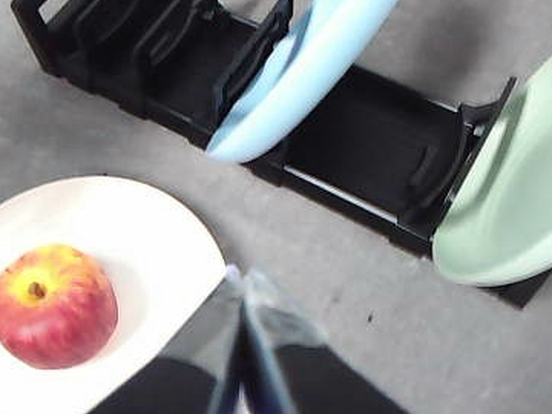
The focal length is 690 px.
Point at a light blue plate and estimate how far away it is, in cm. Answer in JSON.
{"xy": [351, 6], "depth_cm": 34.3}
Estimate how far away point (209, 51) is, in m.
0.552
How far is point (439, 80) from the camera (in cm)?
53.8
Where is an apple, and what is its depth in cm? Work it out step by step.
Pixel: (52, 313)
Opposite edges: (19, 257), (87, 359)
Apparent size = sqrt((87 - 19)**2 + (359 - 257)**2) = 123 px
True size ~ 7.2 cm
Distance from the camera = focal length * true size / apparent size = 690 * 7.2 / 123 = 40.4 cm
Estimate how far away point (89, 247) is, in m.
0.477
